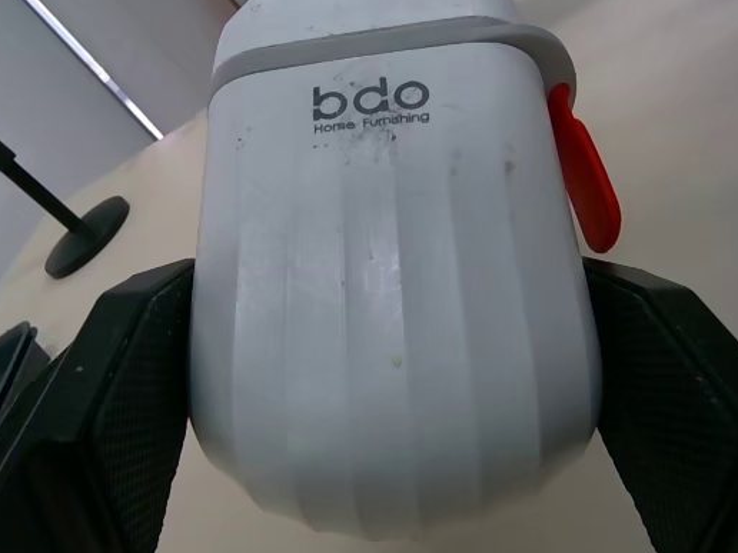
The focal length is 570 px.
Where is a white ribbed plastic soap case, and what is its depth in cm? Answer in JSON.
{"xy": [391, 273], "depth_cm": 7.4}
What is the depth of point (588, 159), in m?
0.107
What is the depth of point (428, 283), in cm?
7.3
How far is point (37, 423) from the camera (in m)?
0.059
